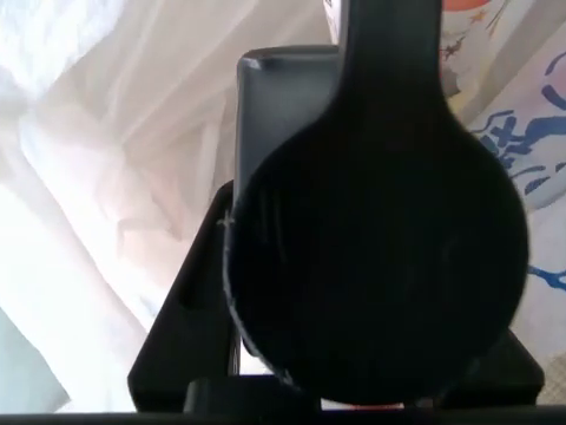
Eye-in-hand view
Prompt: Depth to the spot at pixel (557, 242), please.
Response: The estimated depth of the spot at pixel (557, 242) from the camera is 148 millimetres.

Prompt: What depth would a depth sensor at the camera report for the spot at pixel (142, 236)?
Response: The spot at pixel (142, 236) sits 157 millimetres from the camera.

Prompt: Check: the spot at pixel (565, 241) nearer than 60 millimetres to camera? Answer yes or no.
Response: no

Prompt: From the camera, how far is the spot at pixel (32, 63)?
Response: Looking through the camera, the spot at pixel (32, 63) is about 122 millimetres away.

Prompt: Checking: how far is the spot at pixel (2, 200) from my camera right now?
Response: In camera coordinates, the spot at pixel (2, 200) has a depth of 129 millimetres.

Prompt: dist the spot at pixel (24, 108) to the spot at pixel (2, 200)?
Response: Measured point to point, the spot at pixel (24, 108) and the spot at pixel (2, 200) are 33 millimetres apart.

